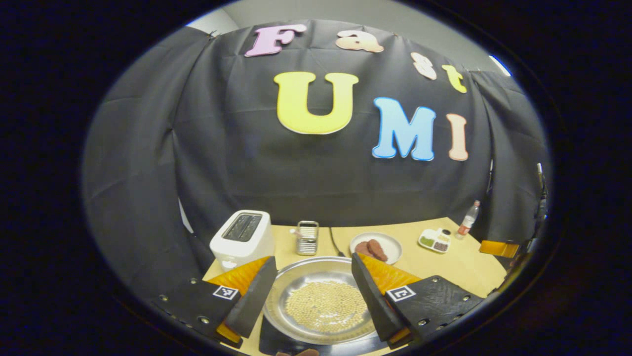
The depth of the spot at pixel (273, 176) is 0.663m.
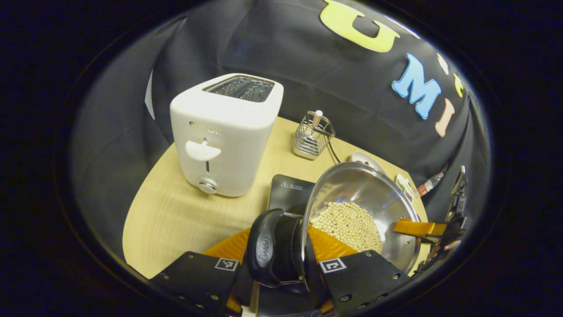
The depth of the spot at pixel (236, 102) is 0.128m.
